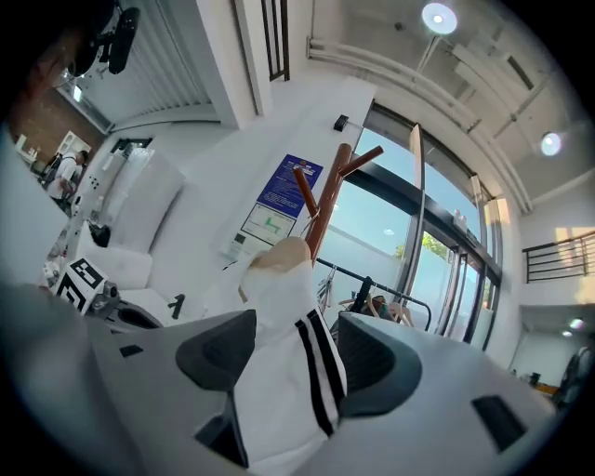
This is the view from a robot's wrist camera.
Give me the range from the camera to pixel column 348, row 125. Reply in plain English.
From the lens, pixel column 348, row 125 is about 108.4 cm away.

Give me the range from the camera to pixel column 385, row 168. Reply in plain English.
From the lens, pixel column 385, row 168 is about 128.0 cm away.

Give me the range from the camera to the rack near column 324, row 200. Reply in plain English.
From the lens, the rack near column 324, row 200 is about 25.8 cm away.

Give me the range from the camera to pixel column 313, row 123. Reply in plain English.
From the lens, pixel column 313, row 123 is about 107.4 cm away.

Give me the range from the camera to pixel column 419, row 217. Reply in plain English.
From the lens, pixel column 419, row 217 is about 121.5 cm away.

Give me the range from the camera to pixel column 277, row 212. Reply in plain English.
From the lens, pixel column 277, row 212 is about 88.3 cm away.

